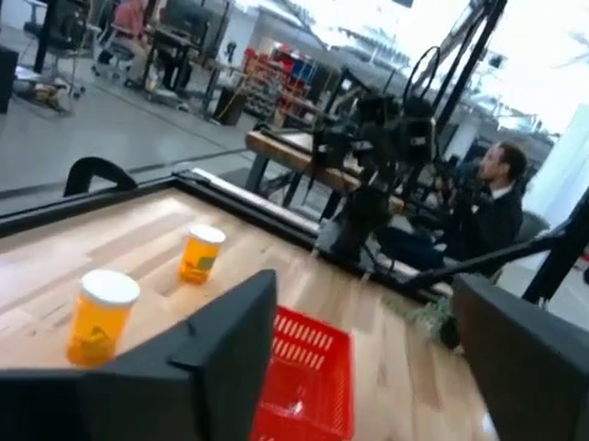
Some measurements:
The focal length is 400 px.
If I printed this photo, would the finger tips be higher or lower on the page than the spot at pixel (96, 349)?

higher

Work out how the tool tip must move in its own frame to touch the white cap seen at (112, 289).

left by 19.4 centimetres / down by 10.7 centimetres / forward by 19.2 centimetres

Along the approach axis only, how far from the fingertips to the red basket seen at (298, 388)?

approx. 23.5 centimetres

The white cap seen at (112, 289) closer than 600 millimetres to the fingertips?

yep

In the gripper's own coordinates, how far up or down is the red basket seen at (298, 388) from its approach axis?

down by 24.7 centimetres

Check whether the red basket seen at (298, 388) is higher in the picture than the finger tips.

nope

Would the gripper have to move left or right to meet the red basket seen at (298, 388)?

left

